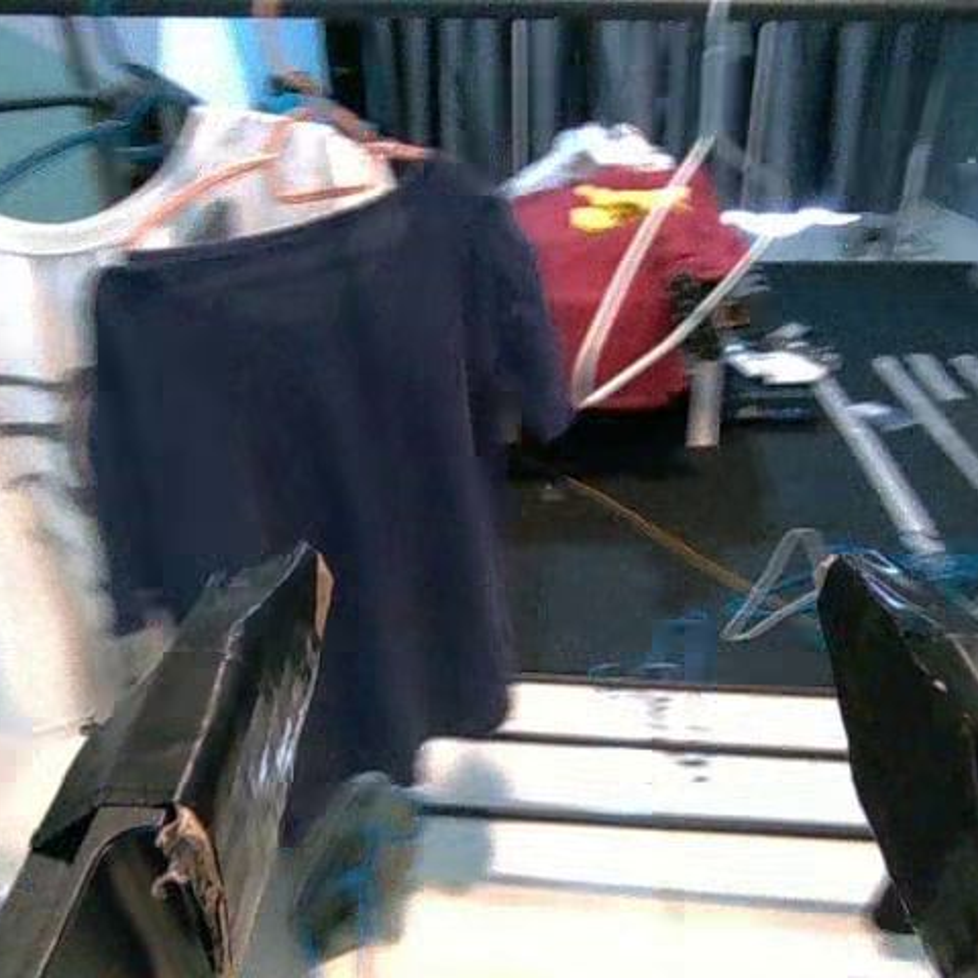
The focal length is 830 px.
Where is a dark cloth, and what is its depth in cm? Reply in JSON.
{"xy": [310, 382], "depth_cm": 60.9}
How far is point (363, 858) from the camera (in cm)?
87.9
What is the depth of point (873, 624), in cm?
9.0
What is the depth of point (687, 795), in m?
1.017
